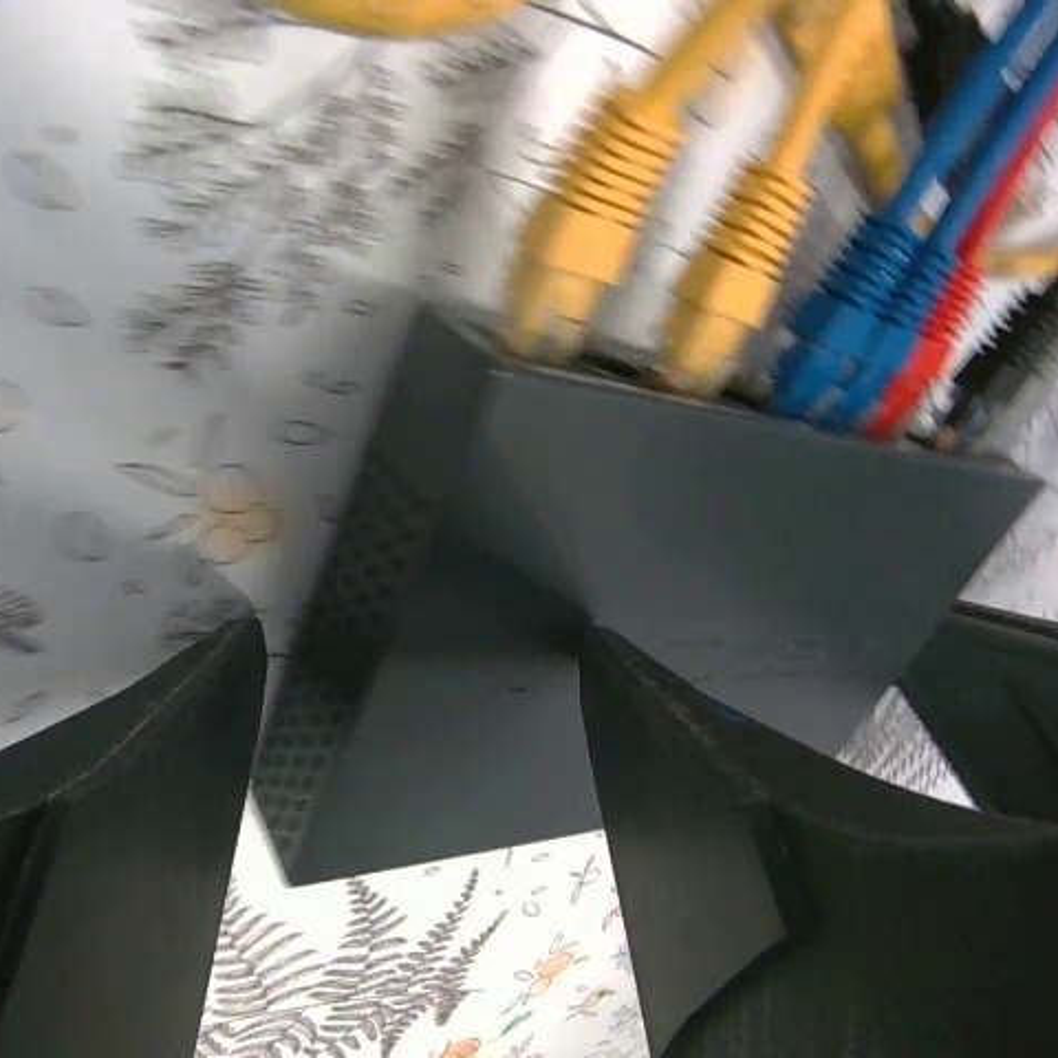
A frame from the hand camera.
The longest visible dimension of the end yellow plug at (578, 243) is 1.4 in.
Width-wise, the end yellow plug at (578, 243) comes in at 0.6 in.
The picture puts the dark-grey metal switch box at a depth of 5.0 in.
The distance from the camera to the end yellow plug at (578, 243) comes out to 4.4 in.
